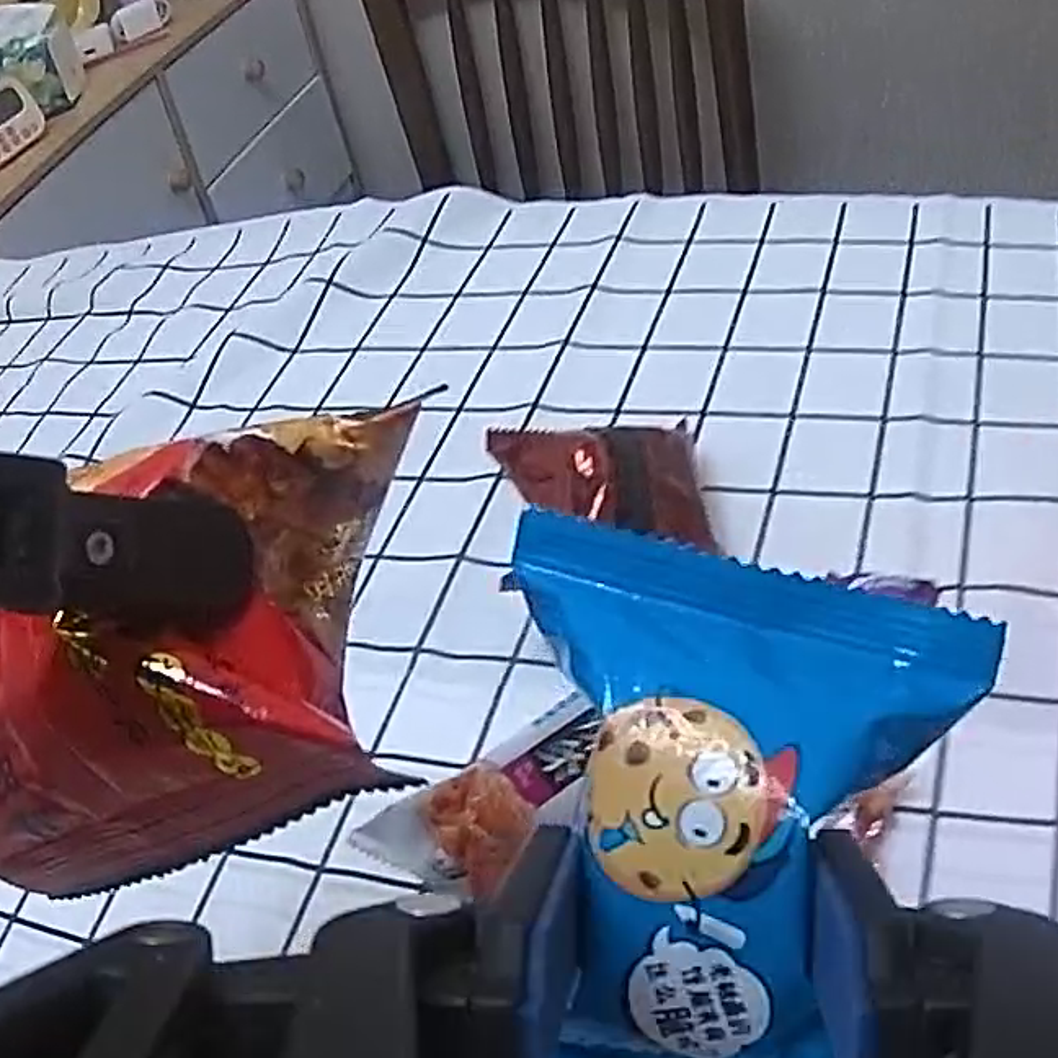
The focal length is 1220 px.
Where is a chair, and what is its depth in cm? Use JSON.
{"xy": [569, 56], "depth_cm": 116.8}
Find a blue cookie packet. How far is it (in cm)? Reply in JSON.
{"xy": [724, 766], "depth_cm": 12.4}
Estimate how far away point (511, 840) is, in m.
0.309
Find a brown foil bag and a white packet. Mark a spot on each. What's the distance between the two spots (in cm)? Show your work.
Brown foil bag: at (617, 480), depth ≈ 39.5 cm
White packet: at (462, 823), depth ≈ 31.1 cm
Offset in the image plane ≈ 10.2 cm
Depth offset = 39.5 − 31.1 = 8.4 cm
Total distance = √(offset in the image plane² + depth offset²) = √(10.2² + 8.4²) = 13.2 cm
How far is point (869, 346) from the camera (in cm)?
50.9
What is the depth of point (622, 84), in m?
1.164
